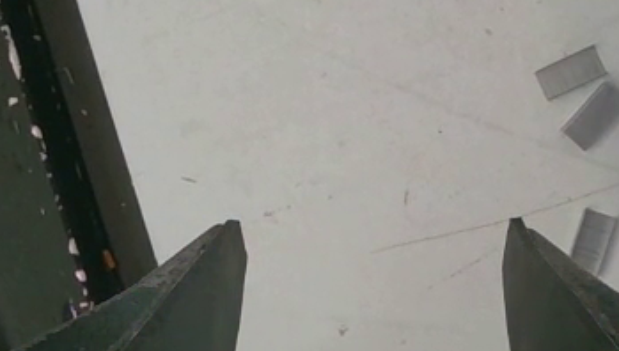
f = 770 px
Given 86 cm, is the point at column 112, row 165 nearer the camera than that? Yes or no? yes
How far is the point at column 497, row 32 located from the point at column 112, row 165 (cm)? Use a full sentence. Measured in 3D, the distance from the point at column 497, row 32 to the point at column 112, row 165 is 18 cm.
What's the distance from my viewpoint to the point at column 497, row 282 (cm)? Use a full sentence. The camera sees the point at column 497, row 282 at a depth of 31 cm.
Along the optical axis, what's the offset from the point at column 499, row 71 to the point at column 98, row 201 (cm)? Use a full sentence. Along the optical axis, the point at column 98, row 201 lies beyond the point at column 499, row 71 by 5 cm.
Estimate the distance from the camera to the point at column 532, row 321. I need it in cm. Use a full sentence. The estimated depth of the point at column 532, row 321 from the camera is 12 cm.
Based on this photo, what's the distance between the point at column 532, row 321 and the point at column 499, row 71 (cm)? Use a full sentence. The real-world distance between the point at column 532, row 321 and the point at column 499, row 71 is approximately 20 cm.
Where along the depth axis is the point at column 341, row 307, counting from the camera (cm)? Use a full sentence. The point at column 341, row 307 has a depth from the camera of 33 cm.
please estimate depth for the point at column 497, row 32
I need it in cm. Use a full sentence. The depth of the point at column 497, row 32 is 31 cm.
